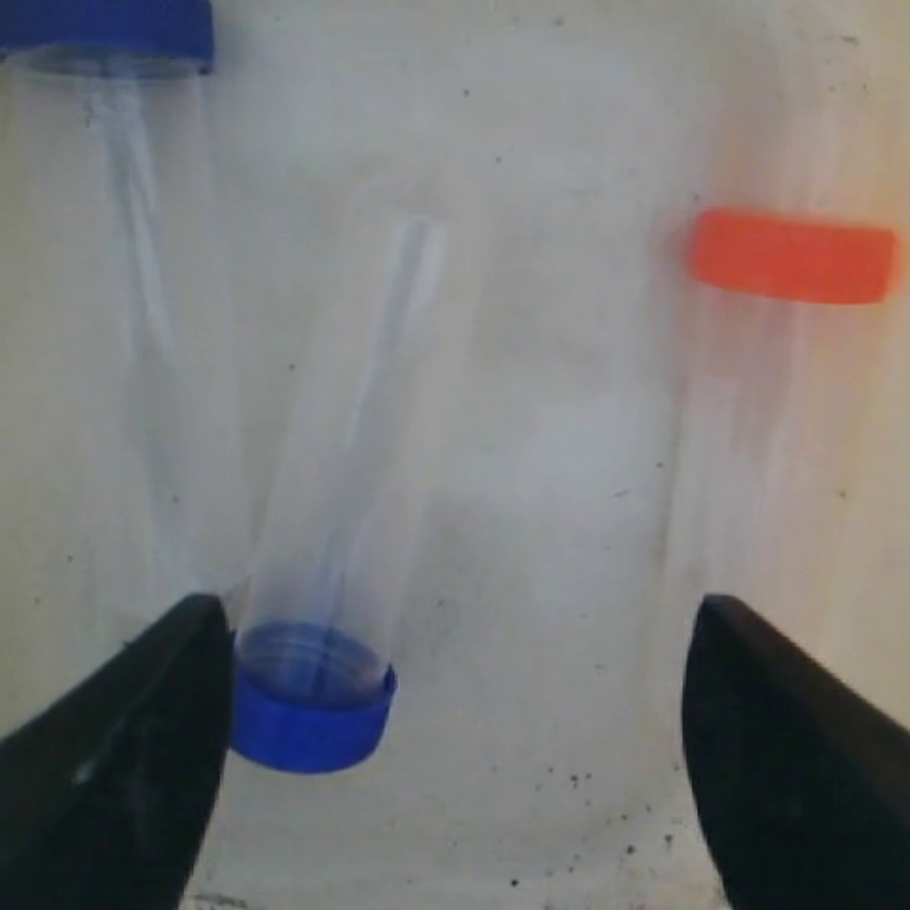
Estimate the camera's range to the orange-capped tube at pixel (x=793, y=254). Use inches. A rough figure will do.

6 in

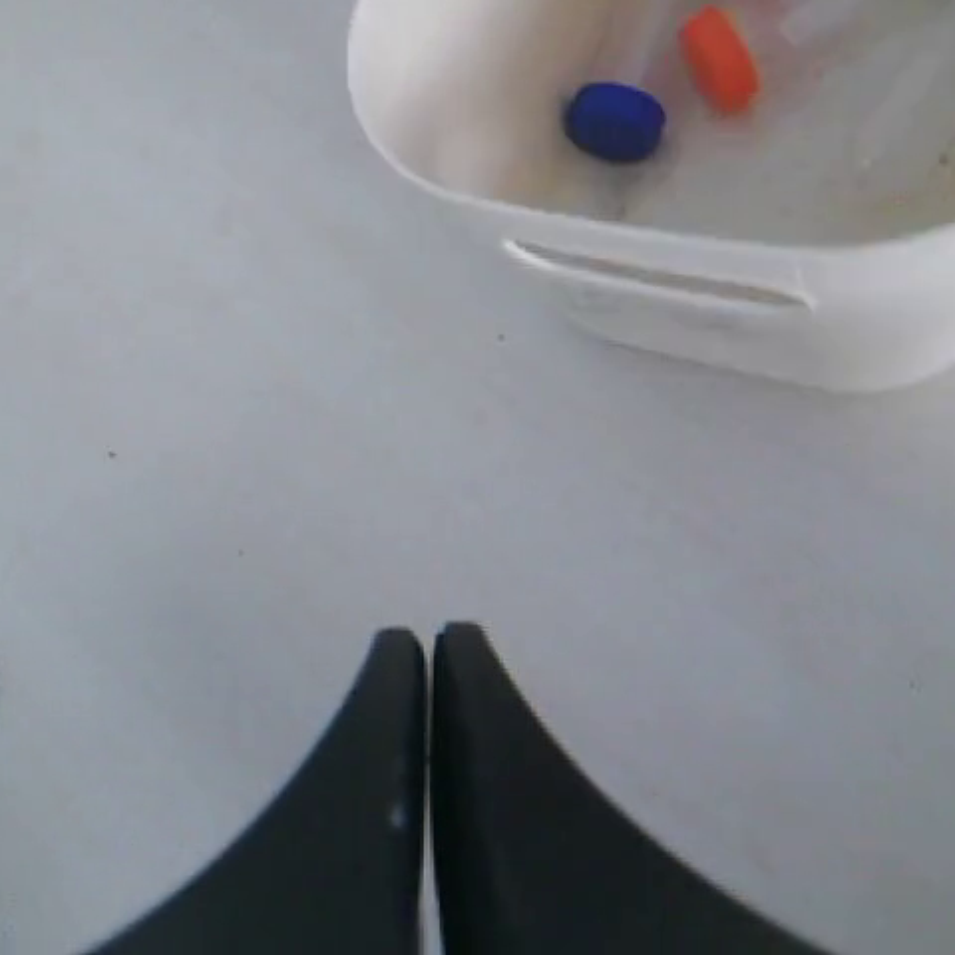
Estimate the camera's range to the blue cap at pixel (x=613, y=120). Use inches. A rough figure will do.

14 in

